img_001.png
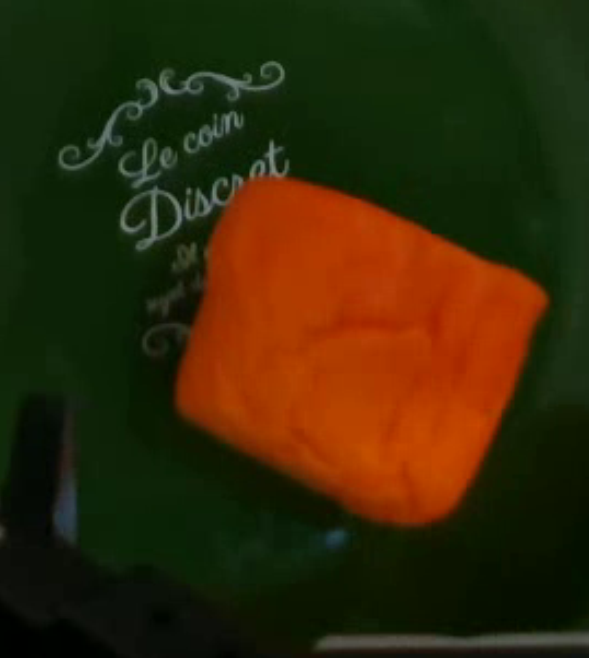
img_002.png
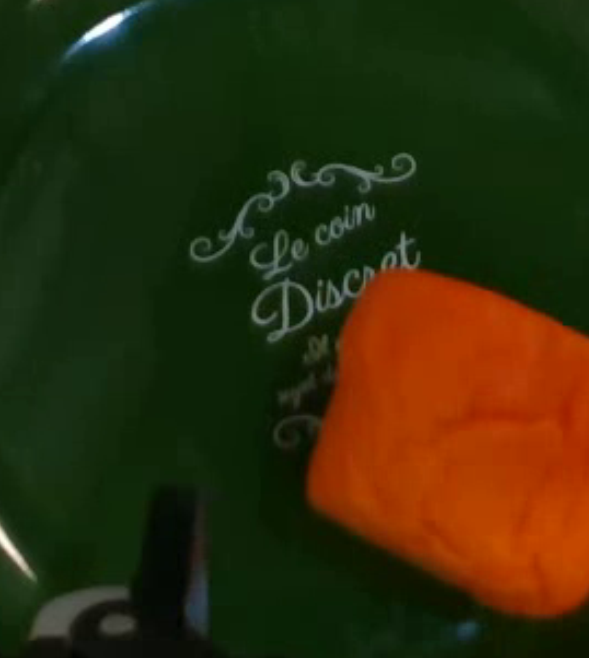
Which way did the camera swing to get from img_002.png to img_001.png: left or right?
Right
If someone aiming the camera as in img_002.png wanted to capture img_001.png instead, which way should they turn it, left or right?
Right
